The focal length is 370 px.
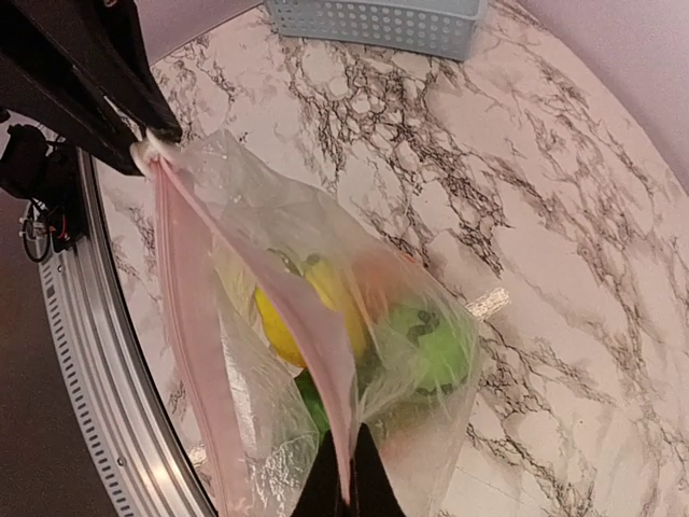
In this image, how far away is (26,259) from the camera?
445mm

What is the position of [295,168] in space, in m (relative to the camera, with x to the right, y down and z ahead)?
(-0.046, -0.099, 0.414)

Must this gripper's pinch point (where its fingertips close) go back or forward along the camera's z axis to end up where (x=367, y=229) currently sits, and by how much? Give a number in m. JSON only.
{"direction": "forward", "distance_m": 0.288}

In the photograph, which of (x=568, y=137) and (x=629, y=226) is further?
(x=568, y=137)

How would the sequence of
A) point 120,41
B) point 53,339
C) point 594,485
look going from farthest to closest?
point 53,339
point 594,485
point 120,41

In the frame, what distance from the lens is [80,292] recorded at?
413 millimetres

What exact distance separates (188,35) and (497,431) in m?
0.714

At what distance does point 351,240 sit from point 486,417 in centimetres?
22.3

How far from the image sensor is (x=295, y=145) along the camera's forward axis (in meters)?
0.423

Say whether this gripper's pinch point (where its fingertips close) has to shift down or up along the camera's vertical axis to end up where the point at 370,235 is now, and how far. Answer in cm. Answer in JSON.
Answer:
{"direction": "up", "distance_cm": 7.3}

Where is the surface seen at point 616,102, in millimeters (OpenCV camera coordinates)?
(393, -214, 385)

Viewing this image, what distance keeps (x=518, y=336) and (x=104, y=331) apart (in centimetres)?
47.2

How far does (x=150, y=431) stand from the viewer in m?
0.354

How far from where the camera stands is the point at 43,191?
0.405 metres

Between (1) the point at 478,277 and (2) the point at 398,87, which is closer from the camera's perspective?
(1) the point at 478,277

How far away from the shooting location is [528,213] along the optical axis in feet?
1.195

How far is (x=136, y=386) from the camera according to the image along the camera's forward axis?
37.0 centimetres

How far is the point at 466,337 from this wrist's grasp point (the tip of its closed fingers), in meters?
0.279

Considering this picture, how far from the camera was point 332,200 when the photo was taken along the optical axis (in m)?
0.397

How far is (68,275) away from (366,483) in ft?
1.704

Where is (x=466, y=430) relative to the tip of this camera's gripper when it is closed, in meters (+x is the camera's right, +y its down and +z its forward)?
(0.126, 0.117, 0.224)

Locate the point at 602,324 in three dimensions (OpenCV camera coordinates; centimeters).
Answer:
(28.5, 7.3, 32.1)

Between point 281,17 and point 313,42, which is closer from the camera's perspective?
point 281,17

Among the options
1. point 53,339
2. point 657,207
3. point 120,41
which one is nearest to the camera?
point 120,41

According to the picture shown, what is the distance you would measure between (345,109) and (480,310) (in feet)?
0.916

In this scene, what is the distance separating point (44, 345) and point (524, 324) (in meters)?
0.605

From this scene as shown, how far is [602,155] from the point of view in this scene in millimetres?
369
